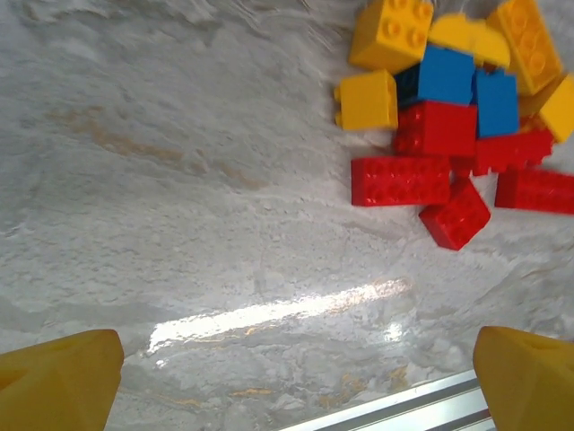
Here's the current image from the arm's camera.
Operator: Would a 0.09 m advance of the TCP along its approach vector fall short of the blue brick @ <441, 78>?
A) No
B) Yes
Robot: B
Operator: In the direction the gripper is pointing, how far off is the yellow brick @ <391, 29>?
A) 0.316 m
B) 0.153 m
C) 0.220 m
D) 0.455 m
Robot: B
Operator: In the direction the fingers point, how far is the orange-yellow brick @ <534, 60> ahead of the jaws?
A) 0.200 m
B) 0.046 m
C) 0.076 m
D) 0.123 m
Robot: A
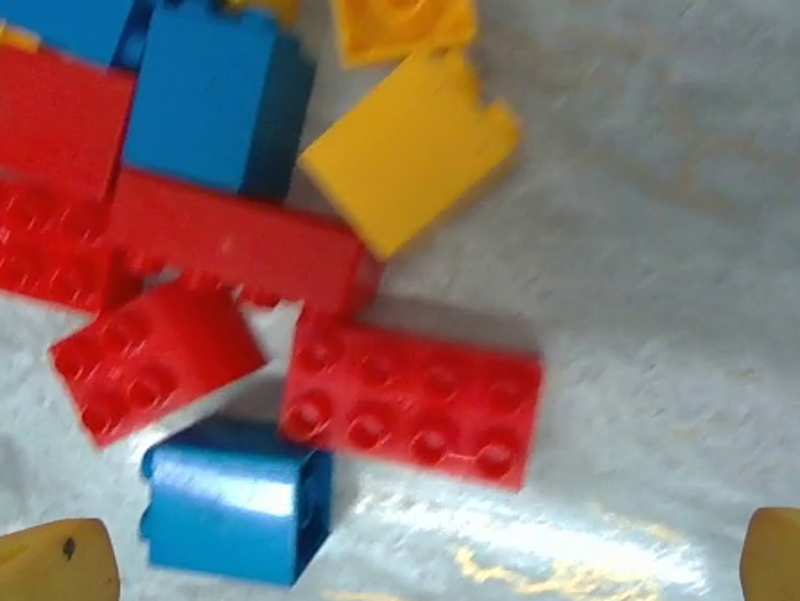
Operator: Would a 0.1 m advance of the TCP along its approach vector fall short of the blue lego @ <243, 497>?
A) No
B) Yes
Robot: A
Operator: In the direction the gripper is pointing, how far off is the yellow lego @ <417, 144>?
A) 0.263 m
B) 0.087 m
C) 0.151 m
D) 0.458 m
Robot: B
